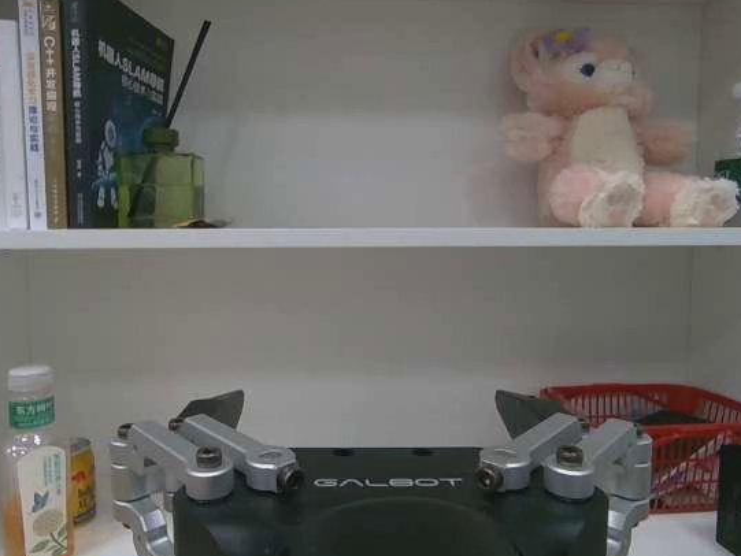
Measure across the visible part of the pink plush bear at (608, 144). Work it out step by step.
True span ≈ 18.7 cm
Edge pixels: (540, 200), (649, 112)
Span in pixels = √((649 - 540)² + (200 - 112)²) = 140 px
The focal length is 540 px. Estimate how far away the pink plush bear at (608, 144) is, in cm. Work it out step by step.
Distance = focal length × true span / span in pixels = 540 × 18.7 / 140 = 72.1 cm
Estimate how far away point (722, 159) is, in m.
0.743
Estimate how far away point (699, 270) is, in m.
0.795
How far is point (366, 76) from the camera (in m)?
0.754
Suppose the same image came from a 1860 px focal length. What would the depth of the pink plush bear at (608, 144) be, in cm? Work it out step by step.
Distance = focal length × true span / span in pixels = 1860 × 18.7 / 140 = 248.4 cm
